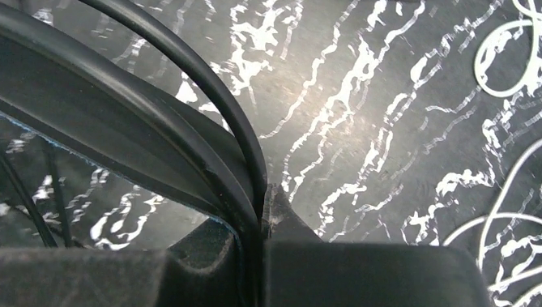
**is the headband at <95, 125> closer than 0.2 metres to the camera
(A) No
(B) Yes**
(B)

**Check: pixel <16, 53> nearer than 0.2 metres to camera?
(A) No
(B) Yes**
(B)

**Guess how far pixel <466, 202> is from the lens.
(A) 0.575 metres
(B) 0.247 metres
(C) 0.377 metres
(D) 0.162 metres**
(C)

**Compute the depth of pixel <391, 7> in camera coordinates.
(A) 0.534 metres
(B) 0.349 metres**
(B)

**what is distance of pixel <381, 10> to the camera
(A) 0.132 metres
(B) 0.348 metres
(C) 0.214 metres
(D) 0.081 metres**
(B)

**delta depth pixel <131, 58> vs pixel <194, 163>?
(A) 0.177 metres
(B) 0.496 metres
(C) 0.249 metres
(D) 0.352 metres**
(C)

**Based on this photo, what's the distance between pixel <131, 58> and the headband at <95, 125>?
(A) 0.280 metres
(B) 0.396 metres
(C) 0.560 metres**
(A)

**In this picture, how far from the camera is pixel <180, 236>?
(A) 0.092 metres
(B) 0.364 metres
(C) 0.183 metres
(D) 0.723 metres**
(B)

